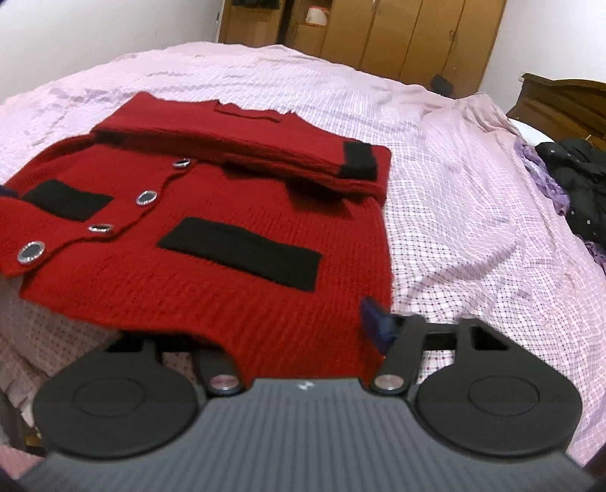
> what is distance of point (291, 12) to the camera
about 244 cm
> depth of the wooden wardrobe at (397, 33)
about 201 cm
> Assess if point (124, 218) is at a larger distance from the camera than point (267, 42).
no
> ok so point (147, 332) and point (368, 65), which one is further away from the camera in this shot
point (368, 65)
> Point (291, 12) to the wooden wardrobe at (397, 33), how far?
about 128 cm
